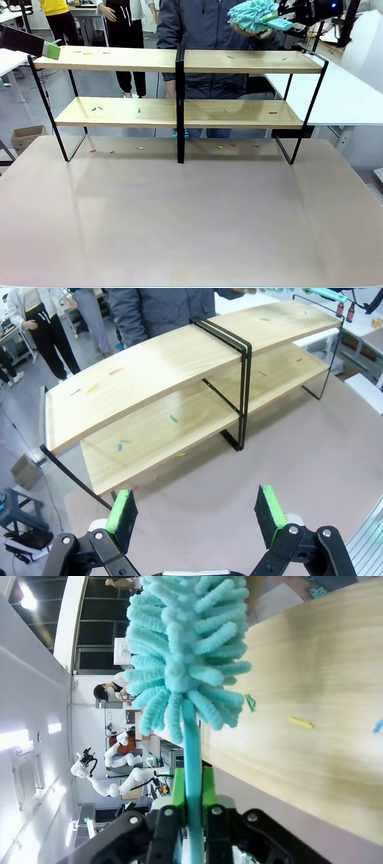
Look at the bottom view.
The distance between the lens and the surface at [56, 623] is 15.2 ft.
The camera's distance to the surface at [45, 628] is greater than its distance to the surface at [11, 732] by 8.3 ft.
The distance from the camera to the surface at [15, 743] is 6.7 ft.
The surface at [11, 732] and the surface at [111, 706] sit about 12.8 ft from each other.
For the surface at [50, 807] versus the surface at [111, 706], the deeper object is the surface at [111, 706].
